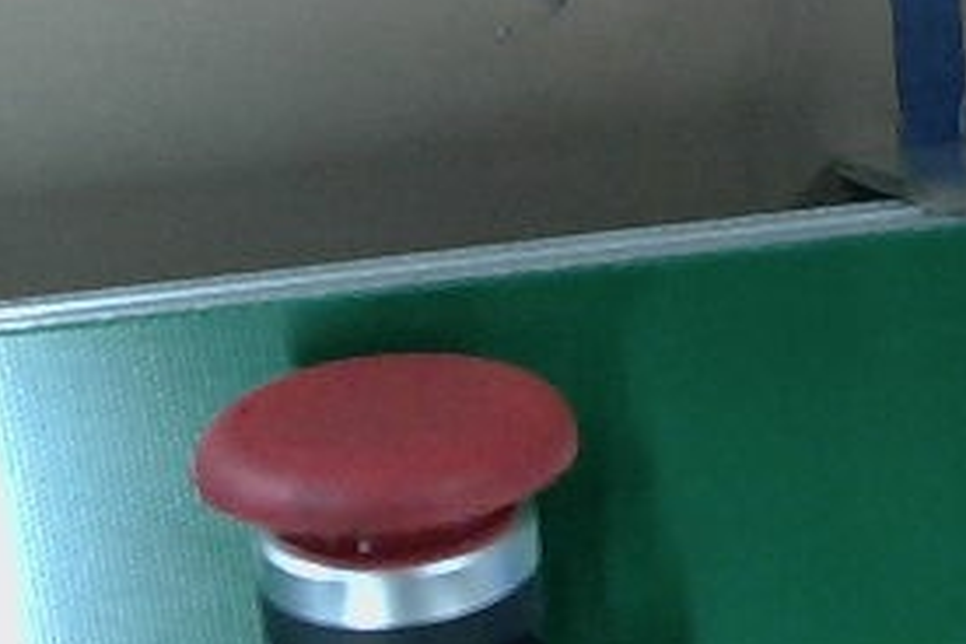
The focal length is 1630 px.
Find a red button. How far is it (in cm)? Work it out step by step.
Pixel: (372, 460)
Opposite edges: (197, 460), (572, 460)
Span in pixels = 572 − 197 = 375 px
Real span ≈ 3.9 cm
Distance = focal length × real span ÷ span in pixels = 1630 × 3.9 ÷ 375 = 17.0 cm
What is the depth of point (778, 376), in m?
0.185
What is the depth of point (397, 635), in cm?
16.3
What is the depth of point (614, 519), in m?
0.189
